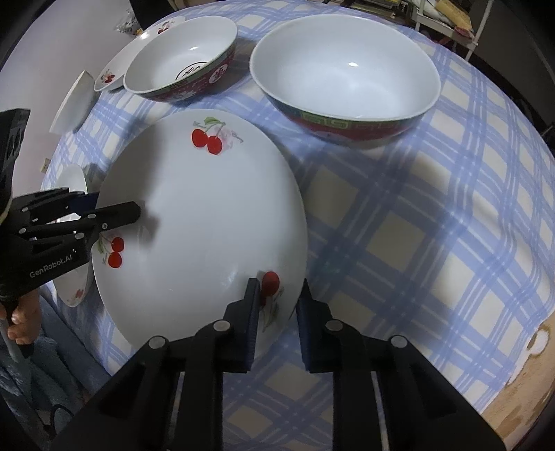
[INFO] the spot at pixel (322, 163) depth value: 12.6 centimeters
[INFO] closer to camera (the spot at pixel (403, 152) vs the spot at pixel (334, 130)): the spot at pixel (334, 130)
[INFO] the spot at pixel (227, 206) z distance from camera: 13.8 centimeters
